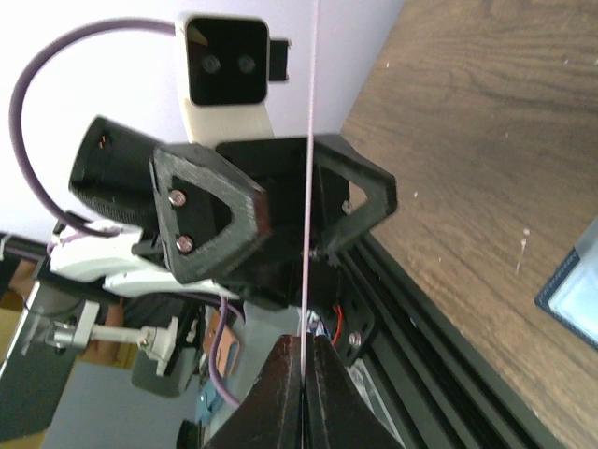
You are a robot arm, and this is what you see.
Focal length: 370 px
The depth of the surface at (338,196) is 0.197 m.
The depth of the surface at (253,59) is 0.187 m.
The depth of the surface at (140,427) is 2.540 m.
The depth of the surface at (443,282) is 0.318 m.
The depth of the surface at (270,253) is 0.201 m.
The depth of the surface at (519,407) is 0.231 m.
